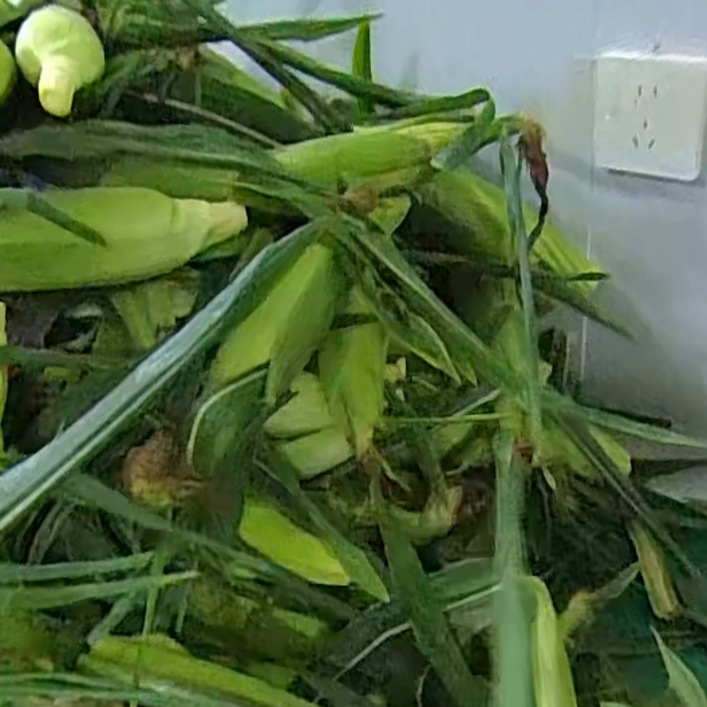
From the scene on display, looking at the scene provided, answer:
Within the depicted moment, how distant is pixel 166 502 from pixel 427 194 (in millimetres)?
331

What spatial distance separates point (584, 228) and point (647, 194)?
70mm

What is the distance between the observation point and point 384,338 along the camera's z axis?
60.5 centimetres

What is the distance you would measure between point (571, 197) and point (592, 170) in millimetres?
33

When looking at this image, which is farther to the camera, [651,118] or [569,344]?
[569,344]

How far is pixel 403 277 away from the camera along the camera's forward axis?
57.4cm

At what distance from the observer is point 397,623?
0.501 m

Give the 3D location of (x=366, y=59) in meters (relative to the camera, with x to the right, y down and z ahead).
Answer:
(0.012, -0.287, 0.780)

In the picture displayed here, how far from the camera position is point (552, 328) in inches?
29.64

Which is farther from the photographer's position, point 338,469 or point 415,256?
point 415,256

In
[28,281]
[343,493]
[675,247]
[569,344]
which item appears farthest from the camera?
[569,344]

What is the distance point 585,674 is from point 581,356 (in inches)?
11.89

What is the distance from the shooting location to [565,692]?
44.9 cm

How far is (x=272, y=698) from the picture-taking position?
1.480ft

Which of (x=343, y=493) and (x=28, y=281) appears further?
(x=343, y=493)

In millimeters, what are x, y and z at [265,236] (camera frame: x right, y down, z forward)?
(-68, -91, 616)

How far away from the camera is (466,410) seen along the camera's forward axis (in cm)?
58.8

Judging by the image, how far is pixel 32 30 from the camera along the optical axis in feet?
1.724

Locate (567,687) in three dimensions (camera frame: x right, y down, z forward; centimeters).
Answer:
(12.2, 19.1, 45.1)

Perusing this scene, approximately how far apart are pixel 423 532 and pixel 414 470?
4.7 cm

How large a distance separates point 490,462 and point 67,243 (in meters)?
0.342

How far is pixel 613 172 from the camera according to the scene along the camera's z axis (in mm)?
670

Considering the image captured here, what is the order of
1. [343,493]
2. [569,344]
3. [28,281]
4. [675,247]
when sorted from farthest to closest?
1. [569,344]
2. [675,247]
3. [343,493]
4. [28,281]
